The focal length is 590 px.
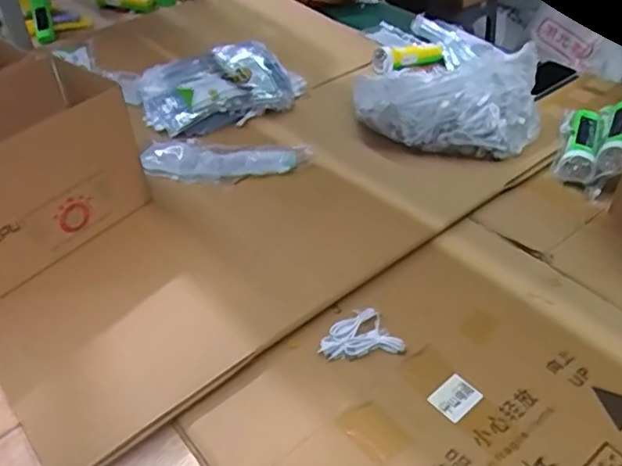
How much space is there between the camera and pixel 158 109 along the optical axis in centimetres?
109.1

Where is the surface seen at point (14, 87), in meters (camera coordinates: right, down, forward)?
(-0.439, -0.215, 0.868)

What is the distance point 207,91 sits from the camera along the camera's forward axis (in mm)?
1085

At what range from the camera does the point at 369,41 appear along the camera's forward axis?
1493 millimetres

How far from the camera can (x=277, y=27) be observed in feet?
5.16

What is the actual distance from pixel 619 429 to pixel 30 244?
2.446 feet

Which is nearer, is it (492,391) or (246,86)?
(492,391)

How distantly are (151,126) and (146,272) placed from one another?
306 mm

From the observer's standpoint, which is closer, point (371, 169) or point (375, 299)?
point (375, 299)

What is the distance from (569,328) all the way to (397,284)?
0.21m

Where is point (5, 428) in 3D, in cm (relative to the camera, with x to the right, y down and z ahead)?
(-33.9, 21.8, 65.1)

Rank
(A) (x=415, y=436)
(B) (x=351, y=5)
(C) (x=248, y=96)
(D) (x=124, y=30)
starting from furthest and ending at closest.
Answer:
1. (B) (x=351, y=5)
2. (D) (x=124, y=30)
3. (C) (x=248, y=96)
4. (A) (x=415, y=436)

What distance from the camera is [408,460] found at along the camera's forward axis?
593mm

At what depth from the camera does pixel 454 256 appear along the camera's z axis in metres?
0.81

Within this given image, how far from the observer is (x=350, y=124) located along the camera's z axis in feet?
3.53

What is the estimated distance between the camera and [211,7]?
1537 millimetres

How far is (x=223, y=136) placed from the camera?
1.06 m

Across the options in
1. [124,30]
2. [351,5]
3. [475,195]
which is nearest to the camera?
[475,195]

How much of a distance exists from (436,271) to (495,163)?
0.29 m

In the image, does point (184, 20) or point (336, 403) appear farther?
point (184, 20)

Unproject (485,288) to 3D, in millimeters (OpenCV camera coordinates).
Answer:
(227, 72, 764)

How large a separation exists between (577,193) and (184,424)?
680 millimetres

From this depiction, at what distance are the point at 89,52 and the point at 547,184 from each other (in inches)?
39.42
